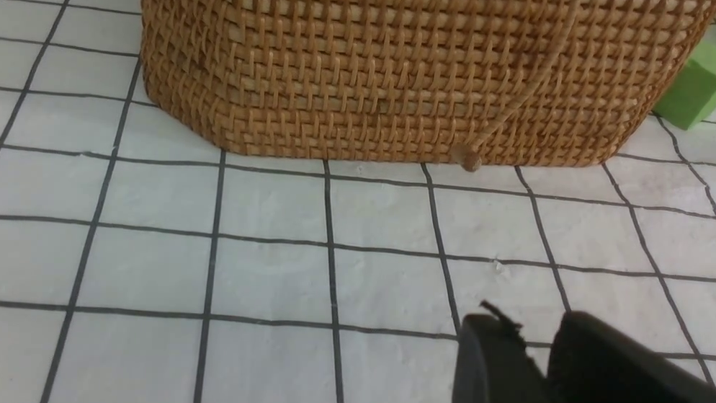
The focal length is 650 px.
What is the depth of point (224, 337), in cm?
23.7
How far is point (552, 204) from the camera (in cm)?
31.4
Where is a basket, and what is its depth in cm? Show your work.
Location: (388, 51)
Endpoints: (140, 49), (693, 49)
Apparent size = 693 - 140 = 553 px
Physical size ≈ 25.1 cm
Distance = focal length × physical size / apparent size = 650 × 25.1 / 553 = 29.5 cm
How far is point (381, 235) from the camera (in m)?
0.28
